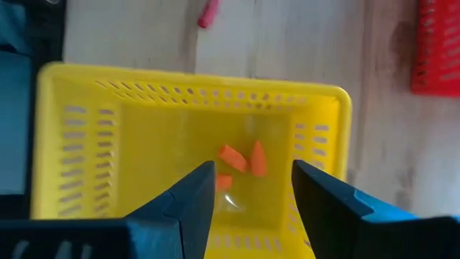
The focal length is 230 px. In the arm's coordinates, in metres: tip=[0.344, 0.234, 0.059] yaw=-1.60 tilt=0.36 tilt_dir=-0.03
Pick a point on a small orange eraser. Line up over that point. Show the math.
Small orange eraser: at (224, 180)
Where the gripper would land: (249, 155)
Offset right in the picture ≈ -0.019 m
Offset up in the picture ≈ -0.017 m
Picture right, in the arm's axes = (cos(yaw), sin(yaw)) = (cos(-1.60), sin(-1.60)) = (-0.029, -1.000)
Picture up, in the arm's axes = (-sin(yaw), cos(yaw)) = (1.000, -0.029)
Move = offset right × picture right + offset up × picture up = -0.019 × (-0.029, -1.000) + (-0.017) × (1.000, -0.029) = (-0.016, 0.019) m
New position = tip + move = (0.344, 0.234) + (-0.016, 0.019) = (0.328, 0.253) m
Distance to move = √((-0.016)² + 0.019²) = 0.025 m
Lined up before moving (within 0.02 m)? 0.025 ≥ 0.02, so no
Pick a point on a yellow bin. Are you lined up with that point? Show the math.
Yellow bin: at (134, 124)
Where the gripper would land: (249, 155)
Offset right in the picture ≈ -0.083 m
Offset up in the picture ≈ 0.023 m
Picture right, in the arm's axes = (cos(yaw), sin(yaw)) = (cos(-1.60), sin(-1.60)) = (-0.029, -1.000)
Picture up, in the arm's axes = (-sin(yaw), cos(yaw)) = (1.000, -0.029)
Move = offset right × picture right + offset up × picture up = -0.083 × (-0.029, -1.000) + 0.023 × (1.000, -0.029) = (0.025, 0.082) m
New position = tip + move = (0.344, 0.234) + (0.025, 0.082) = (0.369, 0.316) m
Distance to move = √(0.025² + 0.082²) = 0.086 m
Lined up (within 0.02 m)? 0.086 ≥ 0.02, so no
